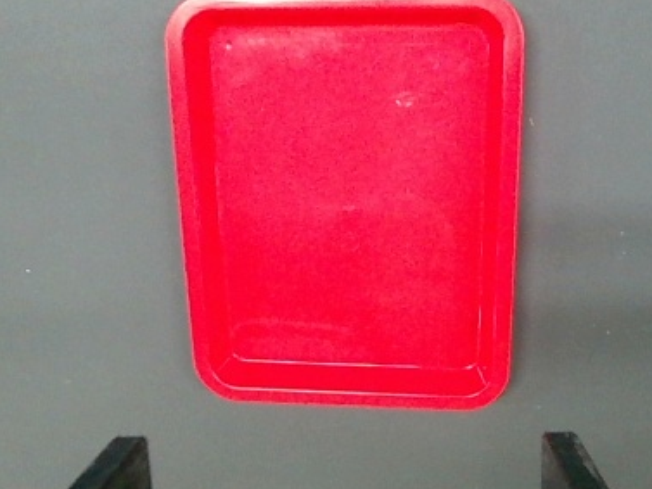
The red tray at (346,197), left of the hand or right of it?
left
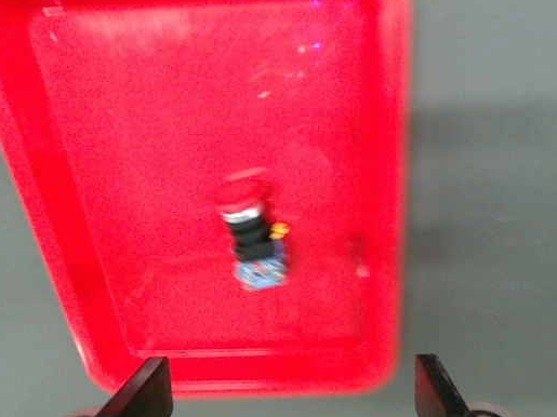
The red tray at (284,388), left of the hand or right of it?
left
